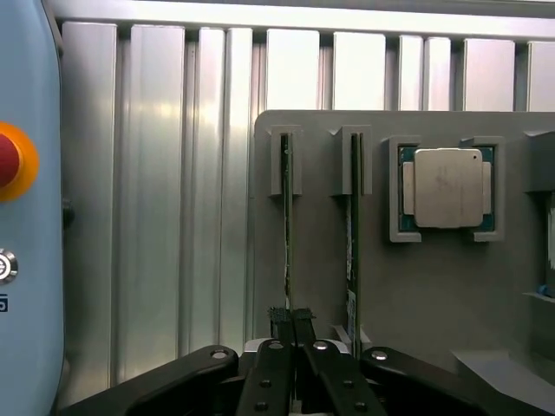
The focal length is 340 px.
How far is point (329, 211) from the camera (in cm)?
19.5
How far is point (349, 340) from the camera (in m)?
0.178
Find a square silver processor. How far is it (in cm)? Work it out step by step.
Position in the image: (447, 173)
Endpoints: (448, 148), (448, 228)
Apparent size = 228 - 148 = 80 px
Physical size ≈ 4.3 cm
Distance from the camera = focal length · physical size / apparent size = 340 · 4.3 / 80 = 18.3 cm
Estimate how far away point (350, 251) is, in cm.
18.1
